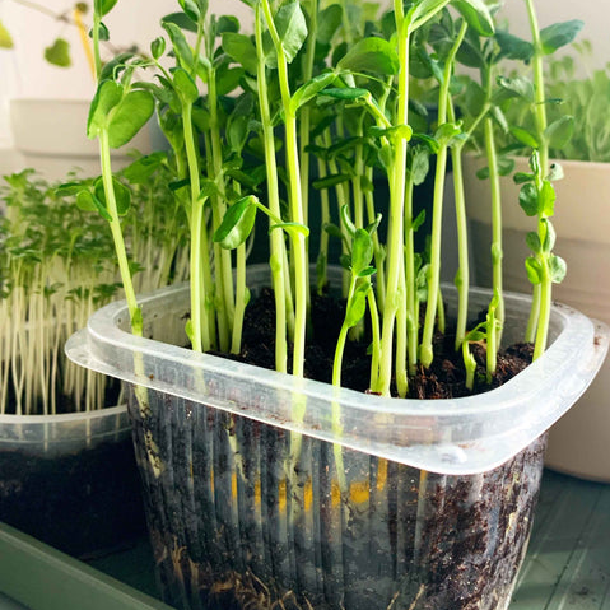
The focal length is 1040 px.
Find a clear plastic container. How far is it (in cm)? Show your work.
Position in the image: (339, 498)
Edges: (71, 357), (526, 536)
Apparent size = sqrt((526 - 71)^2 + (536 - 357)^2) = 489 px
True size: about 13.8 cm
Distance = focal length * true size / apparent size = 1040 * 13.8 / 489 = 29.3 cm
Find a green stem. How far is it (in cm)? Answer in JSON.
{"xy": [544, 147], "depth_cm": 34.0}
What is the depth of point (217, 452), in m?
0.30
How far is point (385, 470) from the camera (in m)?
0.28
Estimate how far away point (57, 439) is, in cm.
36.0
